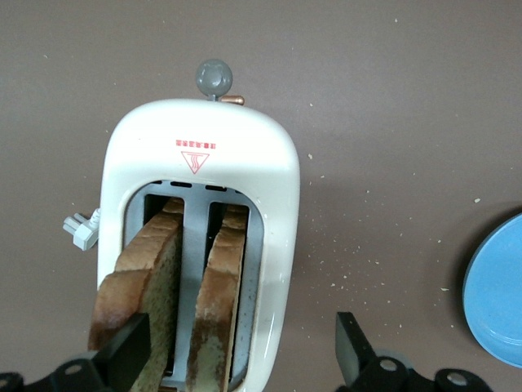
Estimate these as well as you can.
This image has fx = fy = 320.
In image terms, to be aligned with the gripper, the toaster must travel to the right.
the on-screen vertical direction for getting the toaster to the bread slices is down
